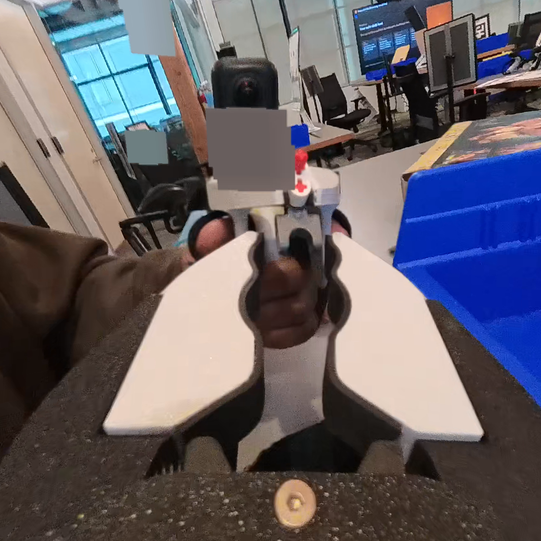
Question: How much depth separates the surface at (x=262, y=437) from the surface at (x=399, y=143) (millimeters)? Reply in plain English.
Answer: 3994 millimetres more distance.

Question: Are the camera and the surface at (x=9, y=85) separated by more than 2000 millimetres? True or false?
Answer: true

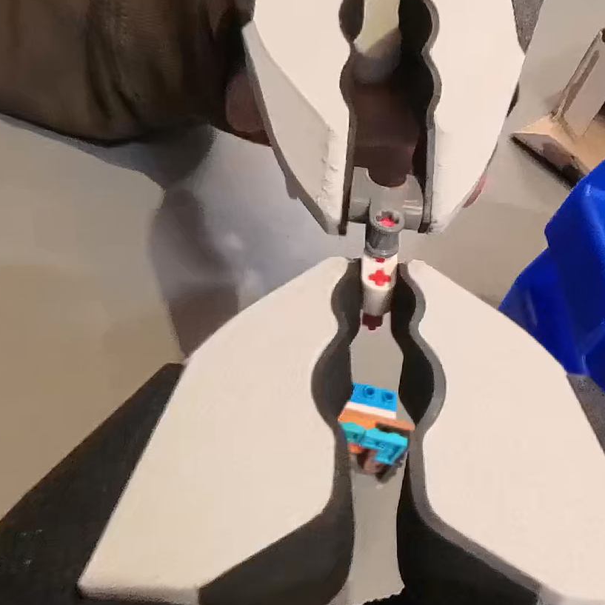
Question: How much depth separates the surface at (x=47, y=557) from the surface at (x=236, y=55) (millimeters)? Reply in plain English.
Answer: 184 millimetres more distance.

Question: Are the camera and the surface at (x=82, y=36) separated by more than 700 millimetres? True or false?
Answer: false

